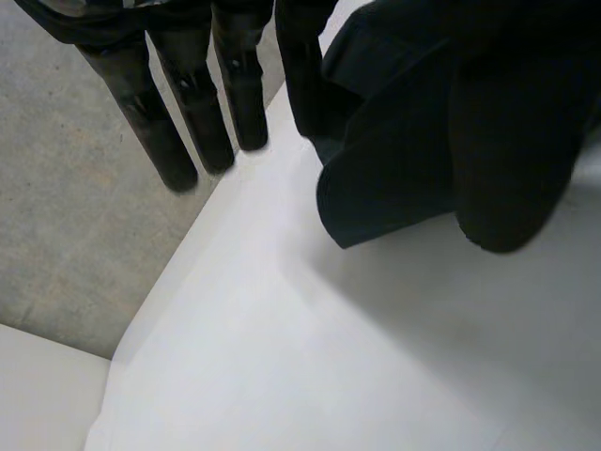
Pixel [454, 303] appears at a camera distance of 5 inches.
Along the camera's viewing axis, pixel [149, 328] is 18 inches out.
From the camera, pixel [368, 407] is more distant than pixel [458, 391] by 1 inch.
